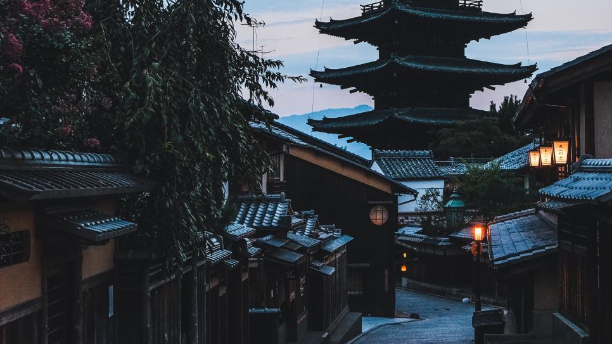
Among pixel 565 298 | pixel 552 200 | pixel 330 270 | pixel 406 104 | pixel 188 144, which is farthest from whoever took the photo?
pixel 406 104

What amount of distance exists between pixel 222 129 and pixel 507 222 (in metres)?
17.6

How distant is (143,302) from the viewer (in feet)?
46.0

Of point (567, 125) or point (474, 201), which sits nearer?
point (567, 125)

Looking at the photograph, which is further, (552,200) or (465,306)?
(465,306)

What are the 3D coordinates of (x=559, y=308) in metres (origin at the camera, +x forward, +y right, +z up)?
(21.17, 5.62, -3.04)

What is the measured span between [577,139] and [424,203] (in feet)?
110

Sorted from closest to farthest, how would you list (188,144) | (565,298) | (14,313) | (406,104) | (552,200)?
1. (14,313)
2. (188,144)
3. (552,200)
4. (565,298)
5. (406,104)

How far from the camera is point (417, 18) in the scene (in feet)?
176

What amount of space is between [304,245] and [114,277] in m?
14.0

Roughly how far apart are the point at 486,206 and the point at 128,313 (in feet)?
107

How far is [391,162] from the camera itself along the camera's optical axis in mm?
54930

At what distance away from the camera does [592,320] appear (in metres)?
16.9

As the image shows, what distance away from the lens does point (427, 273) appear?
52.3 m

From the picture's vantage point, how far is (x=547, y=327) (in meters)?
22.2

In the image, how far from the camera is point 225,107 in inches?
538

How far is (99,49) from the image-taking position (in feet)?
41.9

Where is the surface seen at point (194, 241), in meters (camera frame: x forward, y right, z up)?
(13.92, -1.54, -0.96)

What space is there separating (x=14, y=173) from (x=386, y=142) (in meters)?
49.8

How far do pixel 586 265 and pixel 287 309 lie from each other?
12905mm

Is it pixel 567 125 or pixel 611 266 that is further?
pixel 567 125

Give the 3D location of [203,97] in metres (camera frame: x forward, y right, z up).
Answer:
(13.37, -1.37, 1.02)

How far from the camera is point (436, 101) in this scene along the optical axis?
57.8 meters
